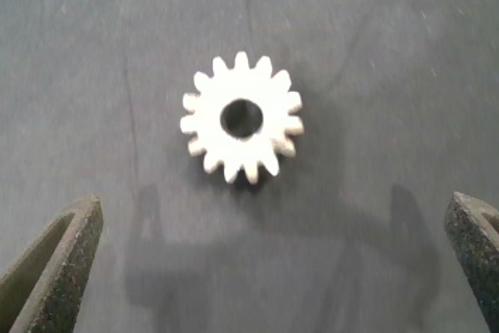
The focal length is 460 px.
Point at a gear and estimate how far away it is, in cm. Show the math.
Location: (243, 120)
Edge pixels: (182, 117), (299, 117)
Apparent size = 299 - 182 = 117 px
Real size: about 4.0 cm
Depth = focal length * real size / apparent size = 460 * 4.0 / 117 = 15.7 cm
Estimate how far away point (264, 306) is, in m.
0.196
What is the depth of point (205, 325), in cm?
20.1
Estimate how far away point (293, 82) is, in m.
0.174
